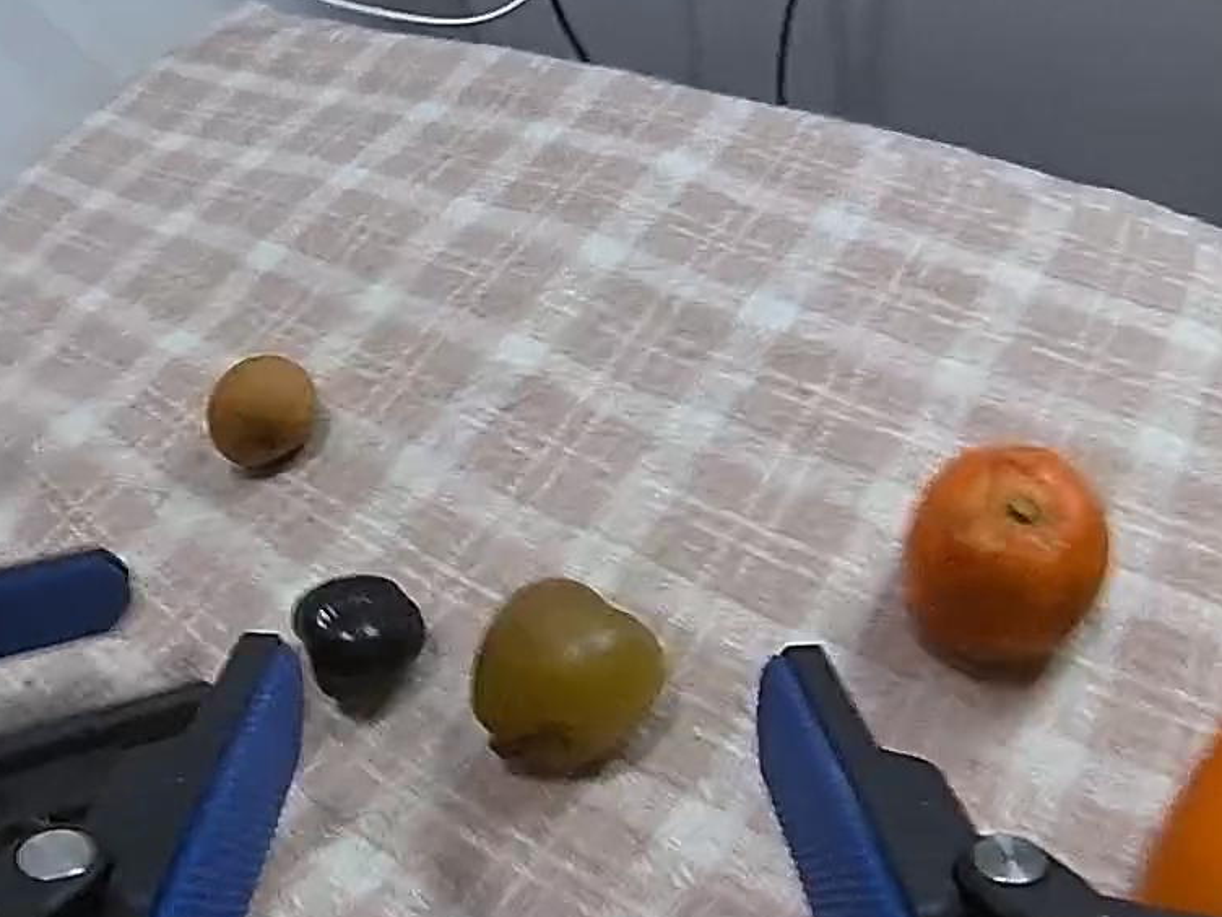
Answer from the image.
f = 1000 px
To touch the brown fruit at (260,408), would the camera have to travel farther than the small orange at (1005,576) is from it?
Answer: yes
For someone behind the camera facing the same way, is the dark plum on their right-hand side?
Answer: no
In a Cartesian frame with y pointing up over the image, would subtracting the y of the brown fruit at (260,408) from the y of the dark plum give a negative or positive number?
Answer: negative
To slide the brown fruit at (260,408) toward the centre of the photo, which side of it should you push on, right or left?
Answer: left
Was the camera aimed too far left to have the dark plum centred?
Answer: no
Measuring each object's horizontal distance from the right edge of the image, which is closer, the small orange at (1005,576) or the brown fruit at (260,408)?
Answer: the small orange
